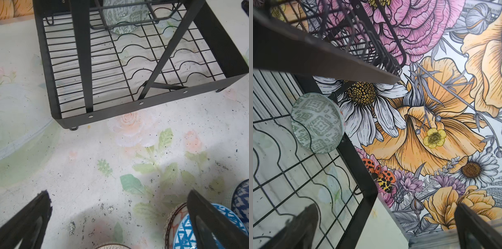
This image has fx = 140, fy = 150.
How far left or right of the fingertips is the grey-green patterned bowl at pixel 318,123 (cm)? left: 16.1
